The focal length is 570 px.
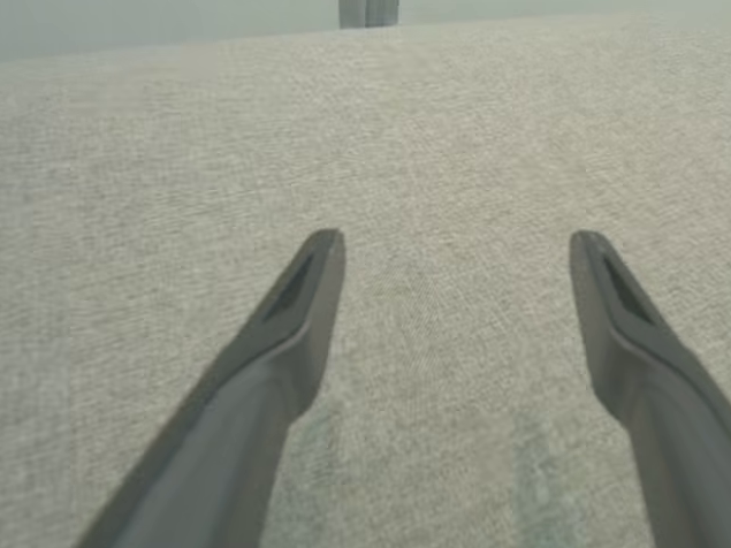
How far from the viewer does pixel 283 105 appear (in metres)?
0.23

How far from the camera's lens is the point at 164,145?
210 millimetres

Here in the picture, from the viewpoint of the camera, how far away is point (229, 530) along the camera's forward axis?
0.07m

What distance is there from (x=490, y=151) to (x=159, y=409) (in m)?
0.14

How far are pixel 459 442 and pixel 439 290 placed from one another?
0.04m

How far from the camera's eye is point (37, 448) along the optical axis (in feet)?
0.42

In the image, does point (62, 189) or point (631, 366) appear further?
point (62, 189)

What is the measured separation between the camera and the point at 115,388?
5.49 inches

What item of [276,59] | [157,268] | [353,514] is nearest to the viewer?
[353,514]

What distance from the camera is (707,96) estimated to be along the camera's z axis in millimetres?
255

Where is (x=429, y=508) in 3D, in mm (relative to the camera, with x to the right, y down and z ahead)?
(14, 49, 120)

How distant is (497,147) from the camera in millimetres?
213

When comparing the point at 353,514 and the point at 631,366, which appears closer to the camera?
the point at 631,366

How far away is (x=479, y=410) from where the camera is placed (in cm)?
13.4

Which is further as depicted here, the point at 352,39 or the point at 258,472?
the point at 352,39

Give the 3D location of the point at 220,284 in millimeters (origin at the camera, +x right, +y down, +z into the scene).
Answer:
(-39, 3, 161)

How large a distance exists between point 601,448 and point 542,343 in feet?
0.10

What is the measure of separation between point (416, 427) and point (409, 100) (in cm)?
15.4

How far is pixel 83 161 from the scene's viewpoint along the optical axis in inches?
7.92

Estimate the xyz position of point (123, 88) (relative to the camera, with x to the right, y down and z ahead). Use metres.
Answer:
(-0.103, -0.080, 0.246)

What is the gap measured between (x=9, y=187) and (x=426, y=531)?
166 millimetres

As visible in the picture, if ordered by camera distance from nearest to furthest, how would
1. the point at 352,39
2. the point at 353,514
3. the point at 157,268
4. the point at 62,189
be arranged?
the point at 353,514 → the point at 157,268 → the point at 62,189 → the point at 352,39
